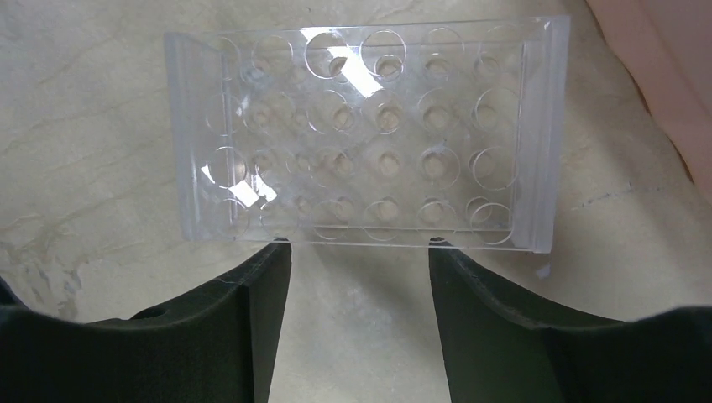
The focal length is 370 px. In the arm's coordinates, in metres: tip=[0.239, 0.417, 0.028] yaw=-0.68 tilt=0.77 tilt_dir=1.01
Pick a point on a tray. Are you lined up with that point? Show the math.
Tray: at (361, 134)
Spot straight below the gripper: (363, 236)
Offset right in the picture ≈ -0.001 m
Offset up in the picture ≈ 0.046 m
Picture right, in the arm's axes = (cos(yaw), sin(yaw)) = (cos(-0.68), sin(-0.68)) = (0.778, -0.629)
Picture up, in the arm's axes = (-sin(yaw), cos(yaw)) = (0.629, 0.778)
Move = offset right · picture right + offset up · picture up = -0.001 · (0.778, -0.629) + 0.046 · (0.629, 0.778) = (0.028, 0.036) m
Goal = tip + move = (0.239, 0.417) + (0.028, 0.036) = (0.267, 0.453) m
Length of the move = √(0.028² + 0.036²) = 0.046 m
Lined up (within 0.02 m)? 0.046 ≥ 0.02, so no
